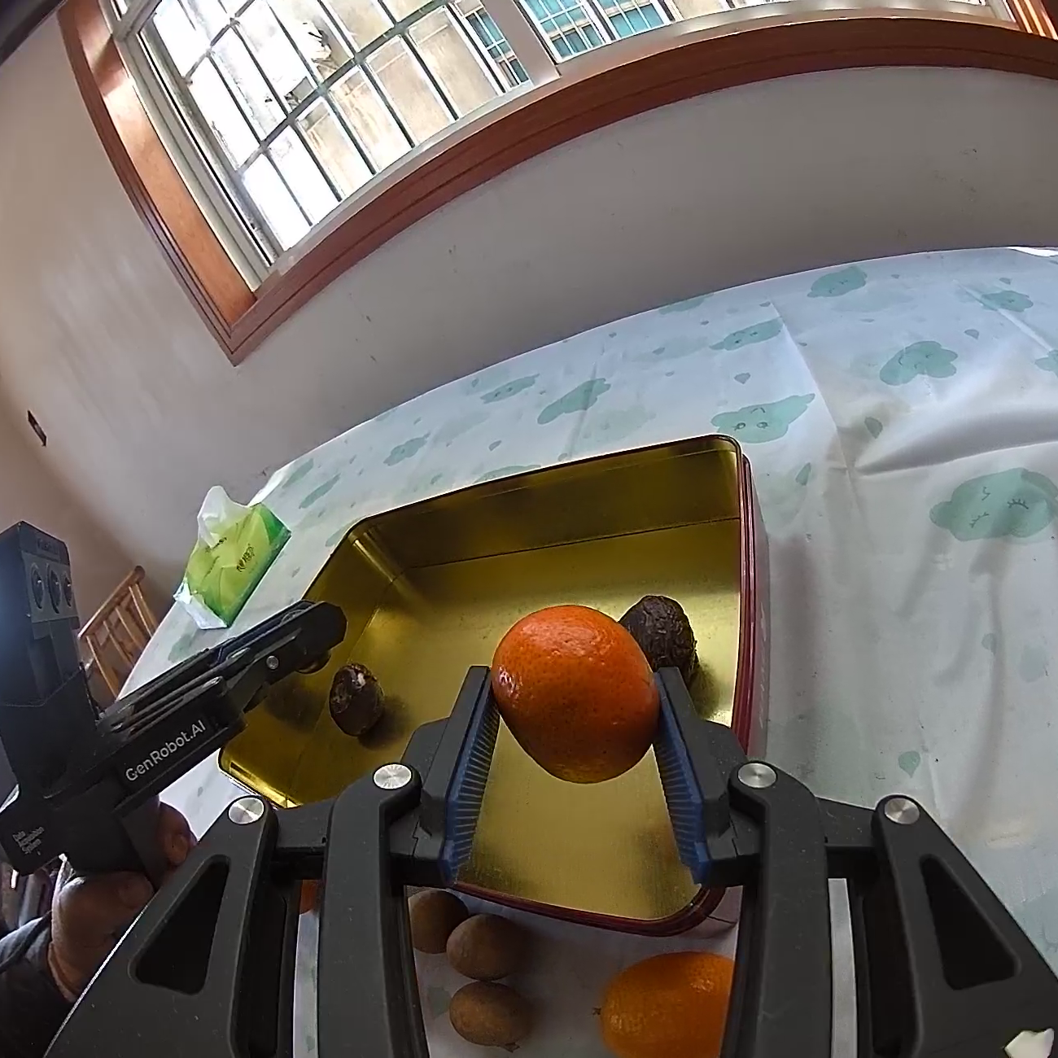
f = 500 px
(1) If the small dark fruit near 658,626 is the reference, is the orange near 573,677 closer to the camera or farther away?
Solution: closer
(2) Is the orange near 573,677 thinner than 0.02 m across?
Solution: No.
